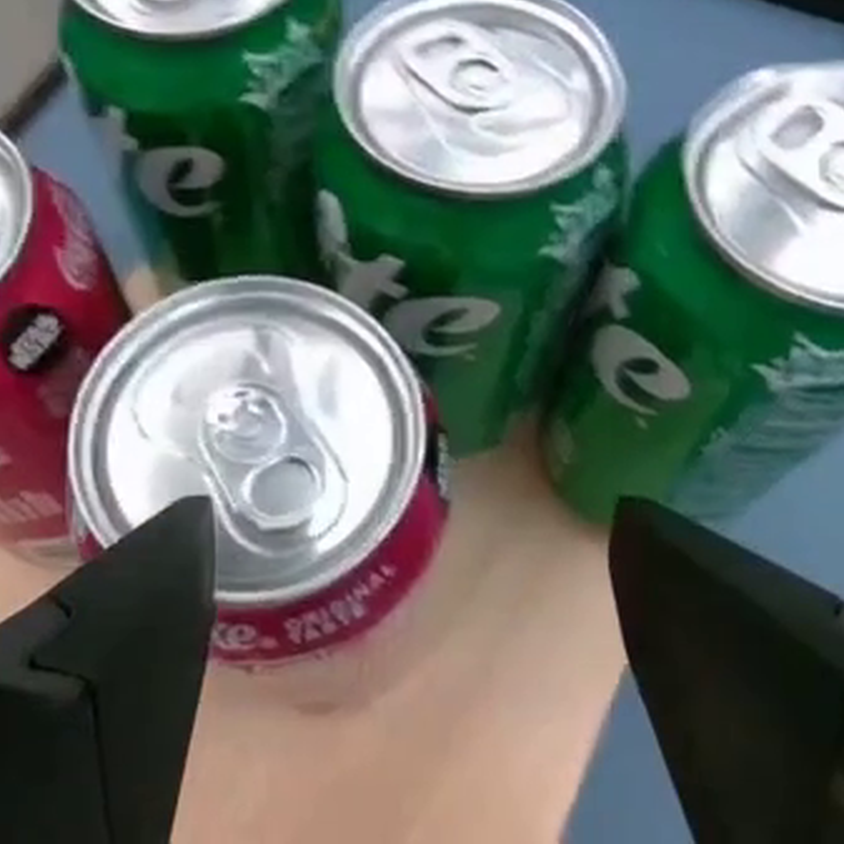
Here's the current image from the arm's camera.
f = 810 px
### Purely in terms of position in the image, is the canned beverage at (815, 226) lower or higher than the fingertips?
higher

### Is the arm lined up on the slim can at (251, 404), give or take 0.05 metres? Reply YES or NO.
YES

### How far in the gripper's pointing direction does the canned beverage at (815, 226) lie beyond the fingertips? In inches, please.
1.6 inches

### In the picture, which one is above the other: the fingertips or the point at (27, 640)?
the fingertips

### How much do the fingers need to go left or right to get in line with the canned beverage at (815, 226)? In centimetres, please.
6.8 centimetres to the right

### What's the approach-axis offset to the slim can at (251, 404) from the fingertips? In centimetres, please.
1.9 centimetres

